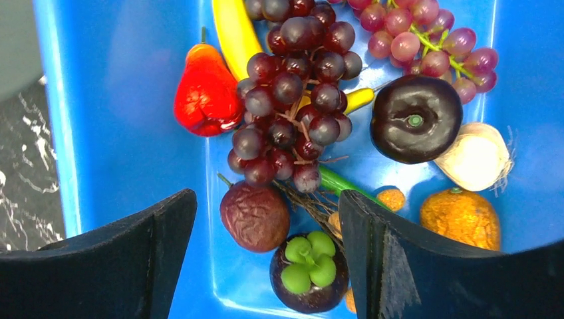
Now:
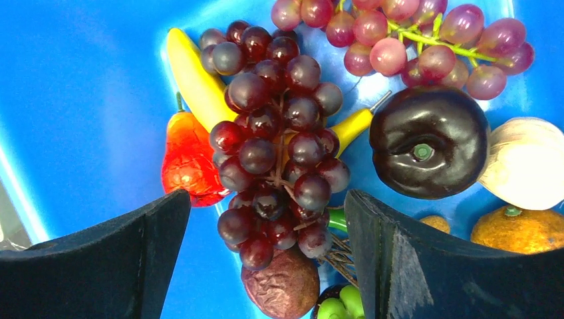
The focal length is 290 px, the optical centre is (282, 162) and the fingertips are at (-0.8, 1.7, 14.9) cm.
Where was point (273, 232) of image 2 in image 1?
[276, 159]
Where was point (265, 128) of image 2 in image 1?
[298, 70]
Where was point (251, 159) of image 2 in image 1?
[284, 88]
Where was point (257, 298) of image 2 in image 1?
[235, 224]
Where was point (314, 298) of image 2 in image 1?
[284, 236]
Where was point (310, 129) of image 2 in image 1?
[335, 81]
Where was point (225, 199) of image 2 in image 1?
[224, 134]
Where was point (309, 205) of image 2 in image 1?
[320, 139]
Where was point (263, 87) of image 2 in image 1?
[309, 34]
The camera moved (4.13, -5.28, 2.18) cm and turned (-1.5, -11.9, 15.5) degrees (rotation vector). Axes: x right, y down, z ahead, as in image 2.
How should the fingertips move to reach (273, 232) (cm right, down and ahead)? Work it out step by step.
Match in image 1: (276, 159)
Lens distortion: small
With the camera's turn undone = (276, 159) rotated by (1.5, 11.9, -15.5) degrees = (335, 145)
Parallax in y = 145 - 232 = -87 px
Pixels from centre = 145 - 162 = -17 px
Depth = (focal length * move down - pixels from centre * move ahead) / parallax = (290 * (-5.28) - (-17) * 2.18) / (-87) = (-1531.2 - (-37.06)) / (-87) = -1494.14 / (-87) = 17.2 cm
Right of the camera = (x - centre x) * depth / focal length = (273 - 282) * 17.2 / 290 = -0.5 cm
Down from the camera = (y - centre y) * depth / focal length = (232 - 162) * 17.2 / 290 = 4.2 cm
Offset = (right, down, depth) - fingertips = (-0.5, 4.2, 17.2) - (-0.8, 1.7, 14.9) = (0.3, 2.5, 2.3) cm
Between the fingers? no
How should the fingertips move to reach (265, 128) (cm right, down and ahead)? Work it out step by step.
Match in image 1: (298, 70)
Lens distortion: small
With the camera's turn undone = (298, 70) rotated by (1.5, 11.9, -15.5) degrees = (332, 50)
Parallax in y = 50 - 128 = -78 px
Pixels from centre = 50 - 162 = -112 px
Depth = (focal length * move down - pixels from centre * move ahead) / parallax = (290 * (-5.28) - (-112) * 2.18) / (-78) = (-1531.2 - (-244.16)) / (-78) = -1287.04 / (-78) = 16.5 cm
Right of the camera = (x - centre x) * depth / focal length = (265 - 282) * 16.5 / 290 = -1.0 cm
Down from the camera = (y - centre y) * depth / focal length = (128 - 162) * 16.5 / 290 = -1.9 cm
Offset = (right, down, depth) - fingertips = (-1.0, -1.9, 16.5) - (-0.8, 1.7, 14.9) = (-0.2, -3.6, 1.6) cm
Between the fingers? no
